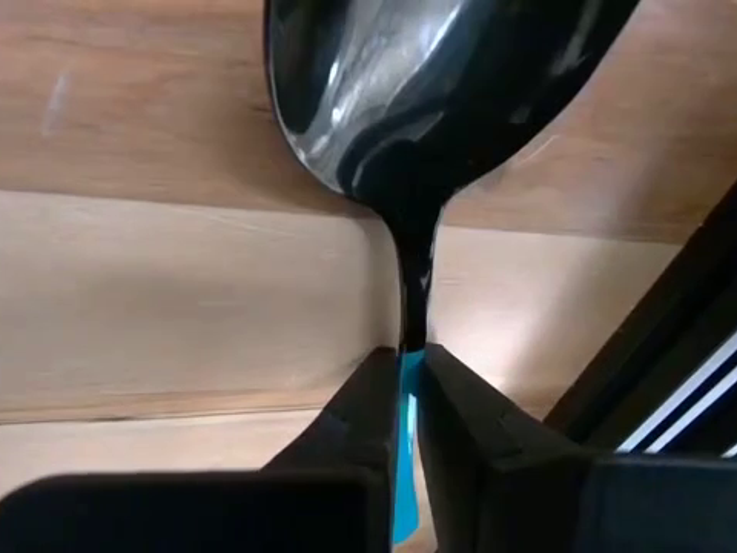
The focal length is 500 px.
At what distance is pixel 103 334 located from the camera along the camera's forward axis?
0.073m

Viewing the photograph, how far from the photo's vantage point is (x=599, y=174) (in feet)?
0.275

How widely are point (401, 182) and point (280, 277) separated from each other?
2.3 cm

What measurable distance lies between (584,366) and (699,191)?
5.1 cm

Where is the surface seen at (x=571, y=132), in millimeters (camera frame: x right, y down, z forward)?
(31, -22, 77)

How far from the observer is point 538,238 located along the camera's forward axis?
3.50 inches

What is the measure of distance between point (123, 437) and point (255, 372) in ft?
0.088

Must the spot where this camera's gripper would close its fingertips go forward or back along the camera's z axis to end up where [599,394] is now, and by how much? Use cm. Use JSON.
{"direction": "forward", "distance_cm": 2.1}

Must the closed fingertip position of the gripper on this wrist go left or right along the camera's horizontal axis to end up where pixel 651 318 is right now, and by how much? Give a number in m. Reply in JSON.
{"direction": "right", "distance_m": 0.059}

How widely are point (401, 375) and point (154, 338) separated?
4.3 cm

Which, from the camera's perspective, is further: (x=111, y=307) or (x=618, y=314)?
(x=618, y=314)

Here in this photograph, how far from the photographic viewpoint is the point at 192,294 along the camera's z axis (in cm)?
7.2

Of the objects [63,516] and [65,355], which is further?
[65,355]

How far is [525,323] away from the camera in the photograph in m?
0.103

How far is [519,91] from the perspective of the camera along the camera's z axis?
69 millimetres

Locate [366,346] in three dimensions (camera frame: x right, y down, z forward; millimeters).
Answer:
(-1, 13, 94)

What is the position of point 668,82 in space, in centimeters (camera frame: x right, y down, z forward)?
(4.7, -3.0, 7.8)

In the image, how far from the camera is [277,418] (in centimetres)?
9.8

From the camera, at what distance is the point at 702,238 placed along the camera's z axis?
10.8cm

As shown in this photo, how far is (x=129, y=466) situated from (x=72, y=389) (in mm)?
26

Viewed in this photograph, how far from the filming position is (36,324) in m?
0.070

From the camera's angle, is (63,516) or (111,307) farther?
(111,307)

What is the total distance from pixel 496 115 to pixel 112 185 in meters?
0.051

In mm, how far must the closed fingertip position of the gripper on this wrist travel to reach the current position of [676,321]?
67

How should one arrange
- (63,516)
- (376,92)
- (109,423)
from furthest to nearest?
(109,423)
(376,92)
(63,516)

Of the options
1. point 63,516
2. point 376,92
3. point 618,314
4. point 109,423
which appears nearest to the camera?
point 63,516

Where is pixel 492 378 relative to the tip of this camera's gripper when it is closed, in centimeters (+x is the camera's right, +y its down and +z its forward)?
(2.1, 0.4, 0.3)
